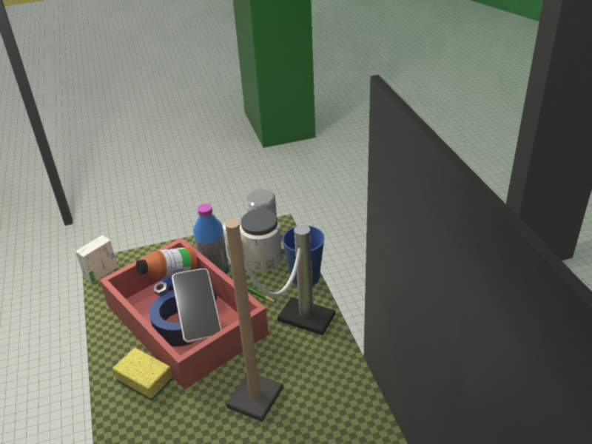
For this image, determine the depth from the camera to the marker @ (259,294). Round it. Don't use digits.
five feet
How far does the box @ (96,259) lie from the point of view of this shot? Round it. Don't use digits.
five feet
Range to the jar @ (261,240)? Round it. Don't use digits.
five feet
